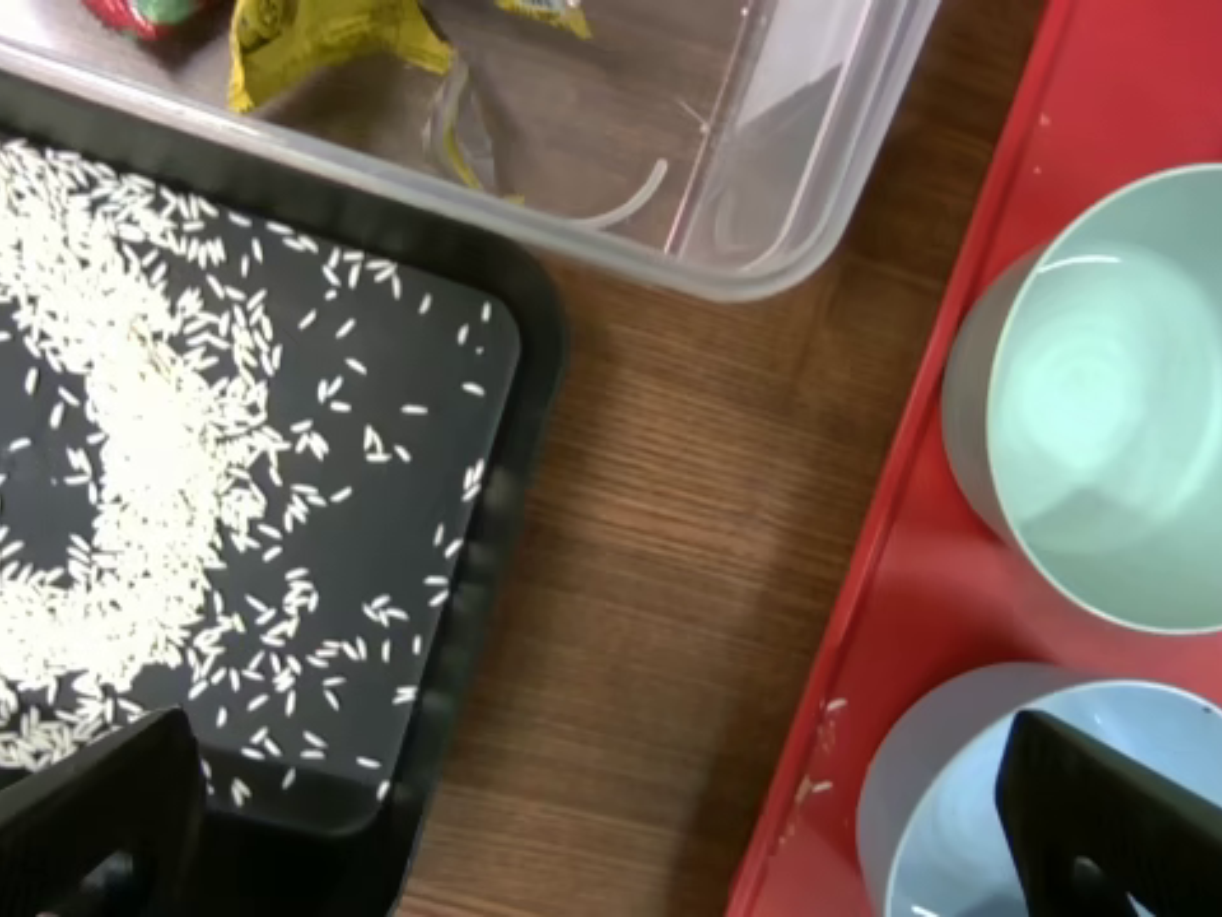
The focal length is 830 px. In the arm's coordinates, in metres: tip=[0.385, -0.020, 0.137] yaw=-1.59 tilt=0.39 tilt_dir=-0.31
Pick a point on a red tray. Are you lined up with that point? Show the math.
Red tray: at (1169, 80)
Spot straight below the gripper: (546, 534)
Gap right in the image ~ 0.185 m
Gap up in the image ~ 0.136 m
Image right, in the arm's axes = (cos(yaw), sin(yaw)) = (cos(-1.59), sin(-1.59)) = (-0.019, -1.000)
Image up, in the arm's axes = (-sin(yaw), cos(yaw)) = (1.000, -0.019)
Move = gap right * image right + gap up * image up = 0.185 * (-0.019, -1.000) + 0.136 * (1.000, -0.019) = (0.132, -0.188) m
Target = tip + move = (0.385, -0.020) + (0.132, -0.188) = (0.517, -0.208) m
Distance to move = sqrt(0.132**2 + (-0.188)**2) = 0.230 m
Lined up (within 0.02 m)? 0.230 >= 0.02, so no
